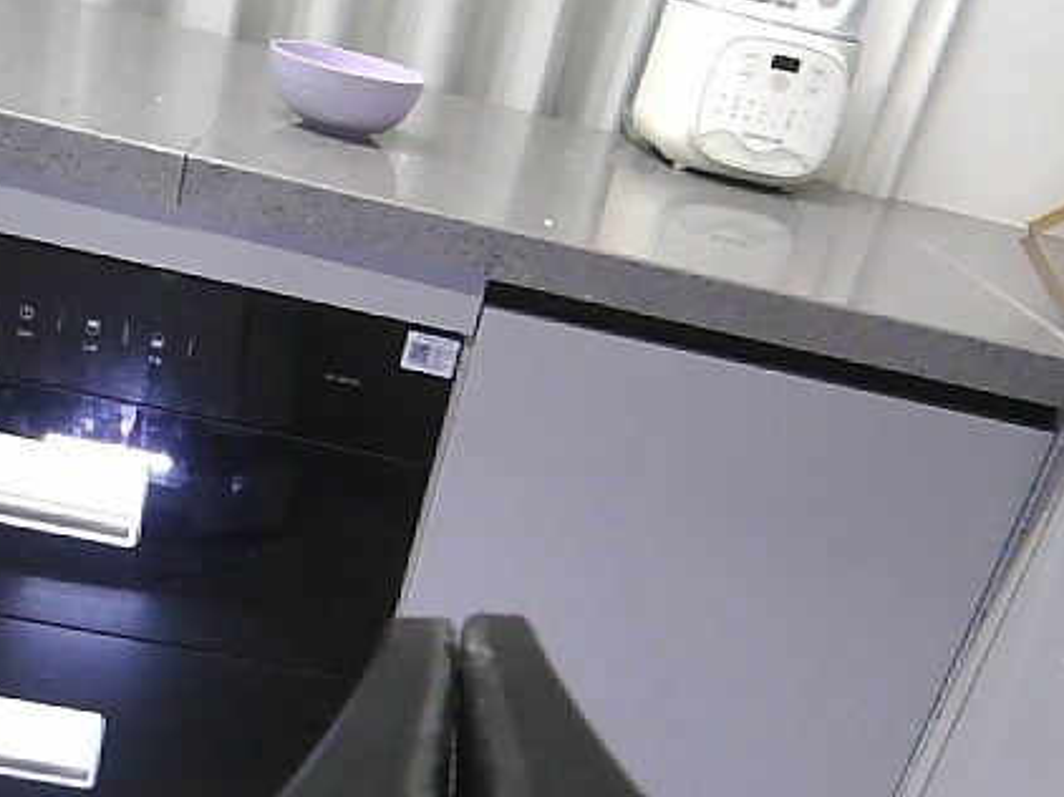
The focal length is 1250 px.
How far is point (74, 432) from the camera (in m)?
0.97
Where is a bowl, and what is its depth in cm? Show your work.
Pixel: (339, 89)
Opposite edges: (275, 72), (409, 109)
Size in pixels = sqrt((409 - 275)^2 + (109 - 72)^2) = 139 px
Physical size ≈ 11.5 cm
Distance = focal length * physical size / size in pixels = 1250 * 11.5 / 139 = 103.4 cm
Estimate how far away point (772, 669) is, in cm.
107.4
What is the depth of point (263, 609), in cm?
103.8
